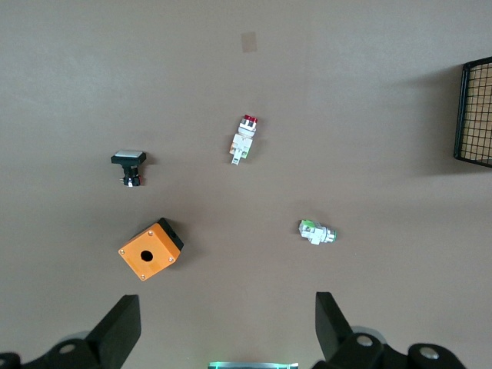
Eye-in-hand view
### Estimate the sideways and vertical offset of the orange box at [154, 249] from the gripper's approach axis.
left by 15.0 centimeters; down by 7.3 centimeters

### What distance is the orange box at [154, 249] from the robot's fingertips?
37.7 centimeters

